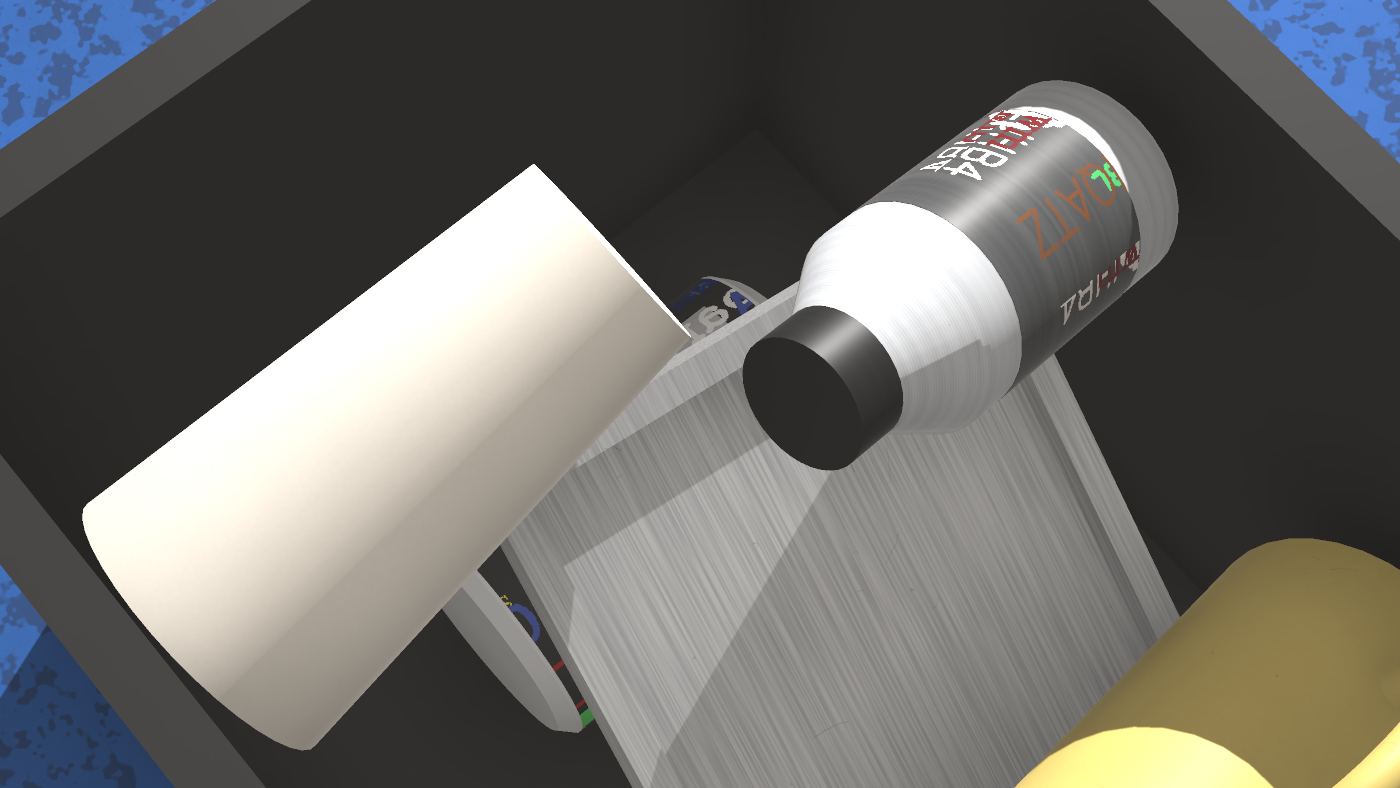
what depth is the spot at pixel x=1280, y=442 at
Measure in cm.
Answer:
58.0 centimetres.
what depth is the bottle near x=964, y=275 at
Measure in cm.
Answer:
47.5 centimetres.
what depth is the cup near x=381, y=460 at
Measure in cm.
Answer:
45.6 centimetres.
what depth is the spot at pixel x=338, y=279 at
Measure in cm.
Answer:
60.7 centimetres.
what depth is the spot at pixel x=909, y=639 at
Measure in cm.
Answer:
55.3 centimetres.
